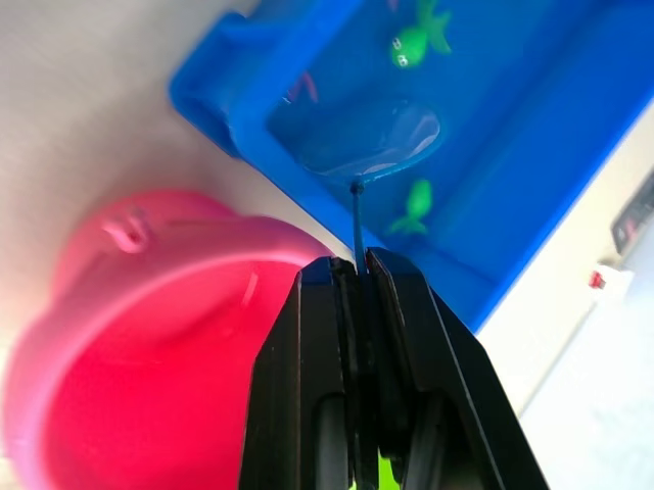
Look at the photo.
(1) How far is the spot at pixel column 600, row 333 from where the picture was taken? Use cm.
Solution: ~62.9 cm
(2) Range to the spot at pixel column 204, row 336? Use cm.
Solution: ~19.8 cm
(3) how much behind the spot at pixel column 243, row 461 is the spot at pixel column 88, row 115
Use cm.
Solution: ~10.7 cm
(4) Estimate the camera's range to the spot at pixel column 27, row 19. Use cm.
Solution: ~14.0 cm
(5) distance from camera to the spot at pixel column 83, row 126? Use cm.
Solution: ~16.0 cm
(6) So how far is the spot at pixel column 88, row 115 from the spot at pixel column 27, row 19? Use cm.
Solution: ~3.5 cm
